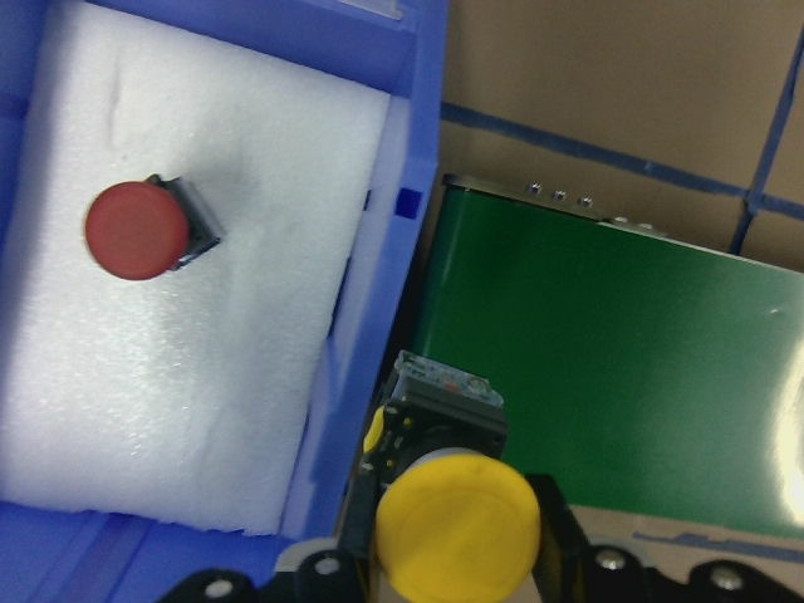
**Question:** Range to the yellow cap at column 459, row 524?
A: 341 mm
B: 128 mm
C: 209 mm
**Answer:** B

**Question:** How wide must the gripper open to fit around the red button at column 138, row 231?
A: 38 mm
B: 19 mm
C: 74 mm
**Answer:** A

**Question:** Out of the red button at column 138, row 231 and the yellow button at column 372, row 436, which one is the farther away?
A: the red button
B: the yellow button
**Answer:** A

